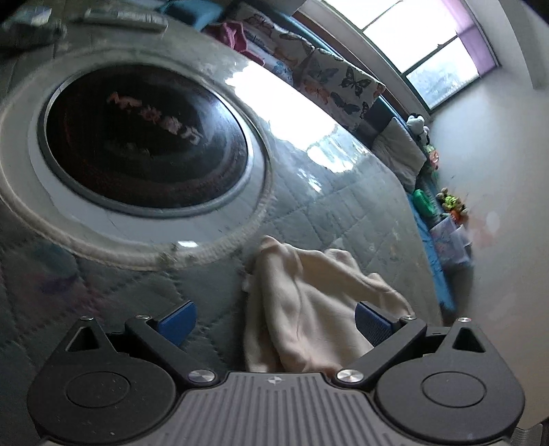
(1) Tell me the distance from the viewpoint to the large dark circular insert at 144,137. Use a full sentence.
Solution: The depth of the large dark circular insert at 144,137 is 7.9 in.
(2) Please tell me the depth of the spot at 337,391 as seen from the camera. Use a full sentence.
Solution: Along the camera's viewing axis, the spot at 337,391 is 2.2 in out.
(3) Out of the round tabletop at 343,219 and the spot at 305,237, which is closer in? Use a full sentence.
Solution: Looking at the round tabletop at 343,219 and the spot at 305,237, the camera sits closer to the spot at 305,237.
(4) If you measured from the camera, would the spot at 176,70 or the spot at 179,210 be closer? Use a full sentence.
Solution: Between the spot at 176,70 and the spot at 179,210, the lens is nearest to the spot at 179,210.
